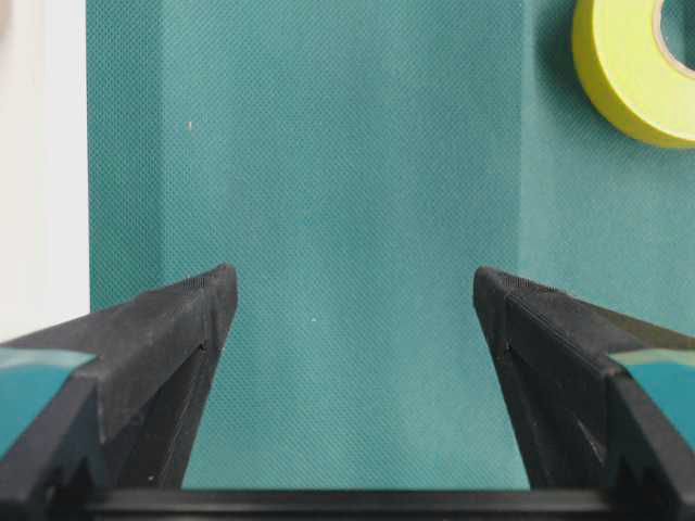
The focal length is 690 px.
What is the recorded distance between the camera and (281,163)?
226 mm

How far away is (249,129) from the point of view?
0.226 meters

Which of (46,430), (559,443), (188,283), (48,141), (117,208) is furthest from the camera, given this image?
(117,208)

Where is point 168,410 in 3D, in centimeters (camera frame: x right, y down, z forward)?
(-3.2, 3.0, 13.3)

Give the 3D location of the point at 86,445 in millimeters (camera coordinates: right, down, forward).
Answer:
(-33, 25, 92)

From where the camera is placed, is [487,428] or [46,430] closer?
[46,430]

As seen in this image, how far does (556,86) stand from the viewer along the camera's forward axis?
9.09 inches

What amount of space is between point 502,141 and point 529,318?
118 mm

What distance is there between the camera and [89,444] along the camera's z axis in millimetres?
93

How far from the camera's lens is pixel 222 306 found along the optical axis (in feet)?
0.509

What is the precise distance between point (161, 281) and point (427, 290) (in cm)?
8.7

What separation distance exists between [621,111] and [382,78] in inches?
3.02

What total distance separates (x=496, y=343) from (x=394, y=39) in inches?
4.78

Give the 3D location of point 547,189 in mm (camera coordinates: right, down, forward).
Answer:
(71, -22, 232)

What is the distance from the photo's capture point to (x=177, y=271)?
0.225 metres

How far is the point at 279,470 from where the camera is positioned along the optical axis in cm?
22.8

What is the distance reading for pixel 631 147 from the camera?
233mm

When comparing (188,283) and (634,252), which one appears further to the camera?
(634,252)

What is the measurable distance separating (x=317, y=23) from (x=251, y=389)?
0.400 feet

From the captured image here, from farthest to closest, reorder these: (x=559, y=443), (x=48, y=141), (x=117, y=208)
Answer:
(x=117, y=208) > (x=48, y=141) > (x=559, y=443)

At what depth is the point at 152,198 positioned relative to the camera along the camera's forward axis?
0.224 metres
